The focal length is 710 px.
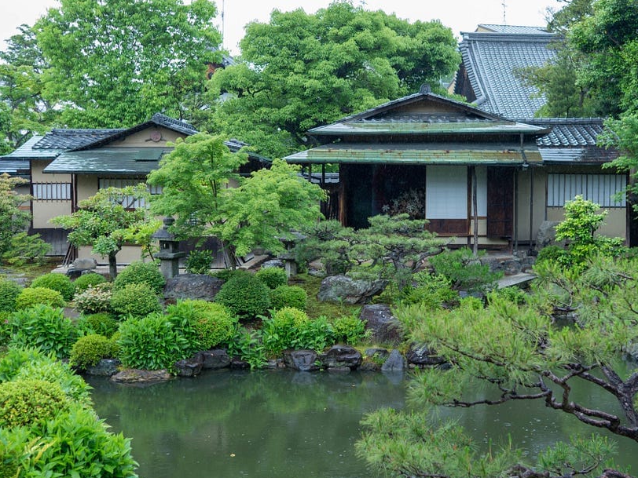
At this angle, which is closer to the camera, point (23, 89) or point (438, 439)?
point (438, 439)

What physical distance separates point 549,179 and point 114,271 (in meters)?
10.8

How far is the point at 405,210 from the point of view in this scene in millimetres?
18119

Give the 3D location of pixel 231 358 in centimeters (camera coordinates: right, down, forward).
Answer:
(-152, 208, 1259)

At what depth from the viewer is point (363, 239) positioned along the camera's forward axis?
534 inches

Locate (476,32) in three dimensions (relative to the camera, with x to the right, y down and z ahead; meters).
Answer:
(6.42, -8.42, 28.66)

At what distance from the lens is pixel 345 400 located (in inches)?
427

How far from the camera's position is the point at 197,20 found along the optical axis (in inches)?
1026

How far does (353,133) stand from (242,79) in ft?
18.3

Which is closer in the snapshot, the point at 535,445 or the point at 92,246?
the point at 535,445

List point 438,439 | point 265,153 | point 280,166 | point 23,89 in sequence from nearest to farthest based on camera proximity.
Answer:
point 438,439 < point 280,166 < point 265,153 < point 23,89

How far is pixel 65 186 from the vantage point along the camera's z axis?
20231 millimetres

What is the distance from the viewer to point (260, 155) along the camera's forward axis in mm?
21535

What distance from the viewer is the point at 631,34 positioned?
17254 mm

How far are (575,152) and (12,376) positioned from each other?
13498 mm

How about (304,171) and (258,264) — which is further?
(304,171)

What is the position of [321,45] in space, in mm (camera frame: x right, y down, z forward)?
(90, -5950, 21803)

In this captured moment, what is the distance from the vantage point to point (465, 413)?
993 centimetres

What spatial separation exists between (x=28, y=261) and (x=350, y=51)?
424 inches

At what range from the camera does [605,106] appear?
19250 millimetres

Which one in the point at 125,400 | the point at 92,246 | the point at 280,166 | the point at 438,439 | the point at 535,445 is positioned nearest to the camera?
the point at 438,439

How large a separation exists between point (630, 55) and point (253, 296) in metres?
11.0

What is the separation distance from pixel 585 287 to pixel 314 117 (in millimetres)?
16962
